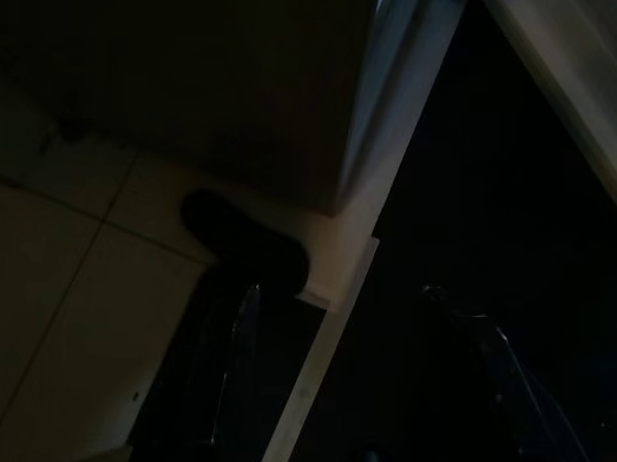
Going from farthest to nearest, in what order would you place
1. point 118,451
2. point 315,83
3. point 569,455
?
1. point 118,451
2. point 315,83
3. point 569,455

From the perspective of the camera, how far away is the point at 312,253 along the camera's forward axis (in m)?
0.775

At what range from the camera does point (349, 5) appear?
1.028 ft

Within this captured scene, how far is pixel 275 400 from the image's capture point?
0.716 meters

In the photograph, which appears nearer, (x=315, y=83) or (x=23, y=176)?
(x=315, y=83)

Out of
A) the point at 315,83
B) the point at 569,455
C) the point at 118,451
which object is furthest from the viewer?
the point at 118,451

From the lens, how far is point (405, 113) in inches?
33.22

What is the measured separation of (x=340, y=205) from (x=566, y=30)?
446 mm

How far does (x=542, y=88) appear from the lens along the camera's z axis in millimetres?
801

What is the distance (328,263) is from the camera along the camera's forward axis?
77.1 centimetres

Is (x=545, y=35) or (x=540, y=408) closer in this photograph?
(x=540, y=408)

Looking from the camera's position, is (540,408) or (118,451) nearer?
(540,408)

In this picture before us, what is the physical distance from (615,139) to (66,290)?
0.876 m

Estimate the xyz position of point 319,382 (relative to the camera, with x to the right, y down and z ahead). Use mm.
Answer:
(16, 228, 721)

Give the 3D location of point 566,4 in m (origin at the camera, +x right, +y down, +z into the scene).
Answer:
(0.405, -0.356, 0.766)

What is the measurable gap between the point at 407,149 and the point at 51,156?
61.9 cm

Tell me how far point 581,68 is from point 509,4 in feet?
0.564

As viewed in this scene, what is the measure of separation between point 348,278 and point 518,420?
0.697 metres

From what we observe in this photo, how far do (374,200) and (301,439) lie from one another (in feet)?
1.269

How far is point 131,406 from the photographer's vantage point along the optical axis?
2.376 feet

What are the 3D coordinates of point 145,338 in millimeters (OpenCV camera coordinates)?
(-255, 169, 749)

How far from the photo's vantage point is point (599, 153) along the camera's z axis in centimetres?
72.9

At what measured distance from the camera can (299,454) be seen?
69.5 cm
